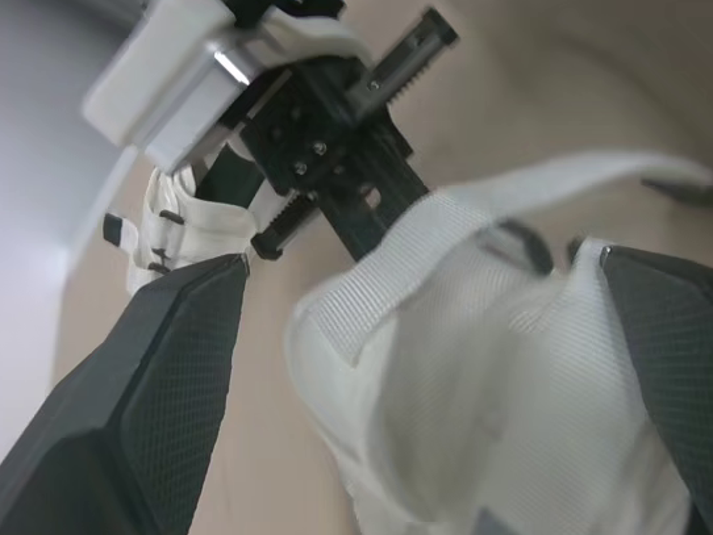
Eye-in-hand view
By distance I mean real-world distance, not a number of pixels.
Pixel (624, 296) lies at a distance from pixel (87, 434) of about 8.4 centimeters.
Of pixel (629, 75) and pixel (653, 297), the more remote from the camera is pixel (629, 75).
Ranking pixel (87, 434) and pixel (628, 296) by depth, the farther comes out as pixel (628, 296).
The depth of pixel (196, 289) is 8.0 centimeters.
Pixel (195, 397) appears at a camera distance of 7.7 centimeters.
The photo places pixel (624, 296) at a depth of 9.1 centimeters.
